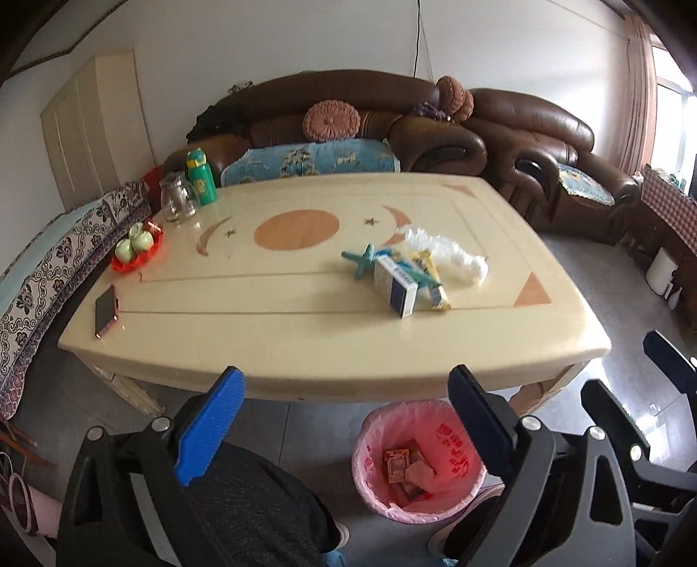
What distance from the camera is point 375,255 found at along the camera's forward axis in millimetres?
491

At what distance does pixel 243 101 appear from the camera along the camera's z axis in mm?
1467

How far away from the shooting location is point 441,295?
15.85 inches

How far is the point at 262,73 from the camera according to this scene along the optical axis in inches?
57.52

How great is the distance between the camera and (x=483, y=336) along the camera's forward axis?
37.1cm

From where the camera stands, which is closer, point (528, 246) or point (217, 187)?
point (528, 246)

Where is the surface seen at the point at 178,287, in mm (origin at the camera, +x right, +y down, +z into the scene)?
(-360, -15, 495)

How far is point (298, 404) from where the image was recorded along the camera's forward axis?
30.45 inches

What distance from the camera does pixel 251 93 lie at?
144.9 cm

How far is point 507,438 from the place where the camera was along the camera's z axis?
64mm

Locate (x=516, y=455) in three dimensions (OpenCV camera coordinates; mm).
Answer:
(52, 49, 58)

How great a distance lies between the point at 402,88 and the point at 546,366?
183.3cm

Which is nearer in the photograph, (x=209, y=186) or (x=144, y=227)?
(x=144, y=227)

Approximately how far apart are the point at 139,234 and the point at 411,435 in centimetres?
90.4

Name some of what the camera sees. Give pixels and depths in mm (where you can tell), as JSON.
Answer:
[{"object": "box", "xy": [394, 287], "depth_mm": 397}, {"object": "worktop", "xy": [283, 340], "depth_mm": 391}, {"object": "bin", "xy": [370, 479]}]

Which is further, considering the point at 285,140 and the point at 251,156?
the point at 285,140

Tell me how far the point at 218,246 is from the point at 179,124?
7.225 ft

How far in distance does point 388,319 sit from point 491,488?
605 millimetres
